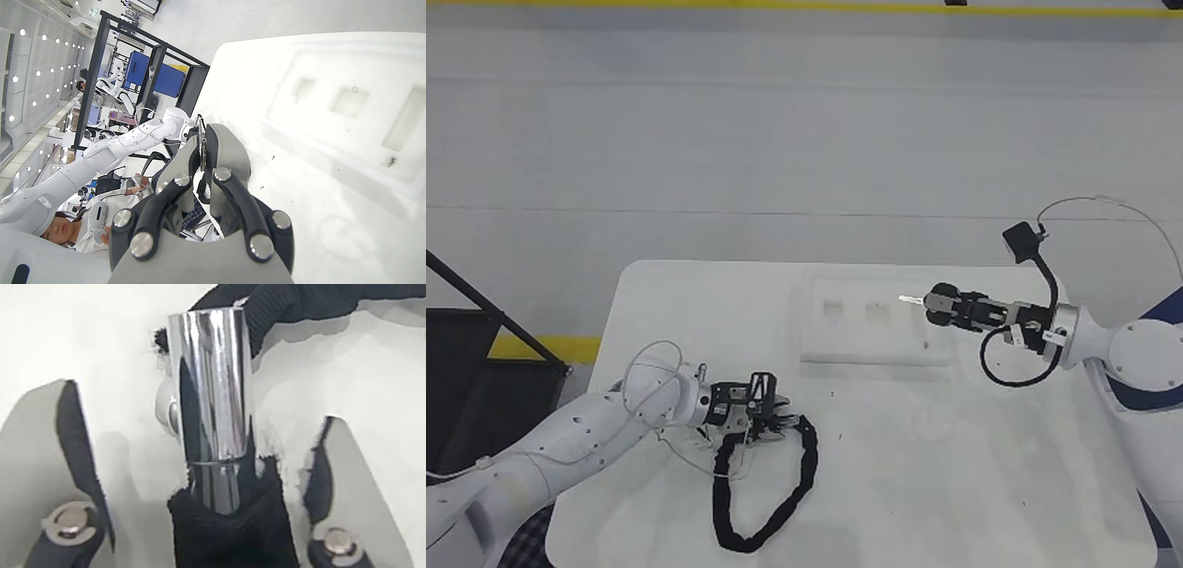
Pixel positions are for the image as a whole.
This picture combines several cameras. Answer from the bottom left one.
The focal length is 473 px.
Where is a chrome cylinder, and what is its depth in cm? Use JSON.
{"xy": [208, 384], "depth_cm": 11.2}
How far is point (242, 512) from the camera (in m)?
0.106
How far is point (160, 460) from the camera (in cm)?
13.9
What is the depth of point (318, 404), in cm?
13.7
